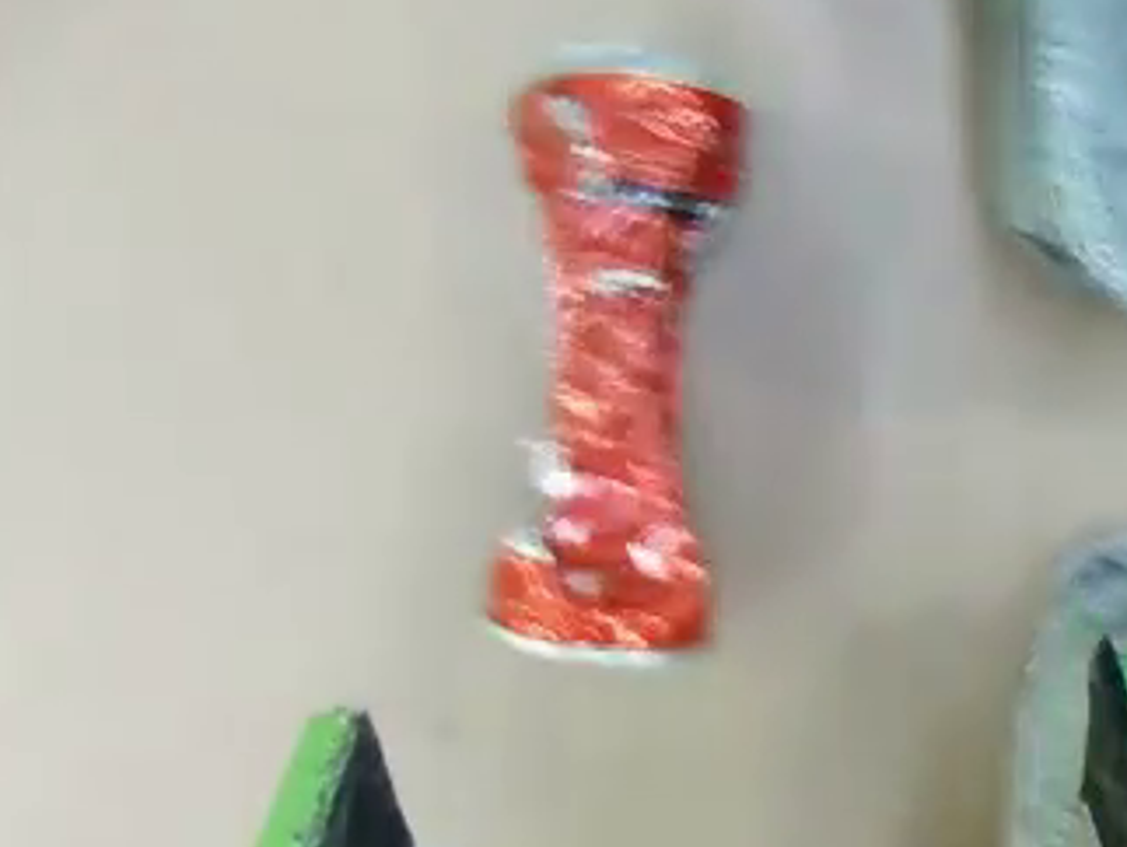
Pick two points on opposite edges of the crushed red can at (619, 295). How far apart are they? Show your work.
Physical size ≈ 12.1 cm
Endpoints: (602, 660), (631, 59)
Apparent size = √((631 − 602)² + (660 − 59)²) = 602 px
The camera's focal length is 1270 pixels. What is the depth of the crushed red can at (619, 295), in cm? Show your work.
Distance from the camera = focal length × physical size ÷ apparent size = 1270 × 12.1 ÷ 602 = 25.5 cm
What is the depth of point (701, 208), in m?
0.262
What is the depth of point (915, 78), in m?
0.288
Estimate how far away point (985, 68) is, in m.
0.286
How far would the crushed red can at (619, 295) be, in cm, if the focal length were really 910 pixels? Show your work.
Distance from the camera = focal length × physical size ÷ apparent size = 910 × 12.1 ÷ 602 = 18.3 cm
